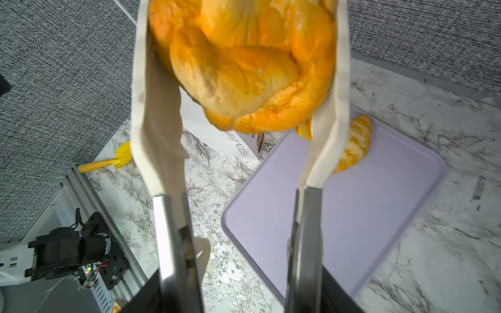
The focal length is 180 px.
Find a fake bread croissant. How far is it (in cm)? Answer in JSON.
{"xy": [248, 53], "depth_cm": 7.0}
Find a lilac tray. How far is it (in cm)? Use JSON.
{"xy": [376, 194], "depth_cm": 33.1}
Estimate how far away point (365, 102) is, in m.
0.390
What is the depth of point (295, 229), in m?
0.067
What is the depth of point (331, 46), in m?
0.071
